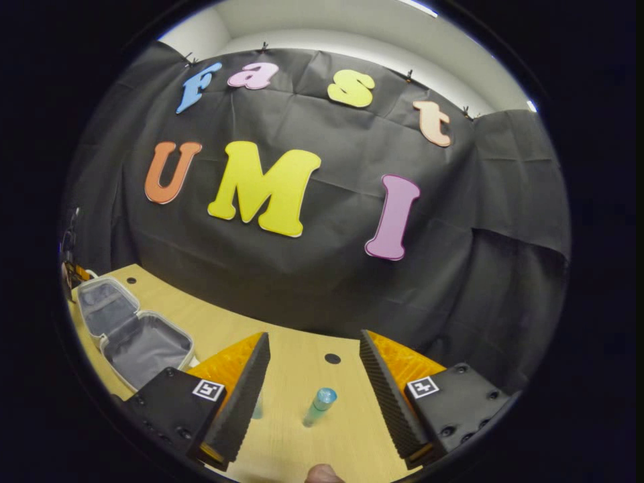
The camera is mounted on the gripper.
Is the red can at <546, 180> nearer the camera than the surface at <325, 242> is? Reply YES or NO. No red can visible.
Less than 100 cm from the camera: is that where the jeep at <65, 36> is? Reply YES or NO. No jeep in view.
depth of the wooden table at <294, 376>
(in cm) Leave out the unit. 50.7
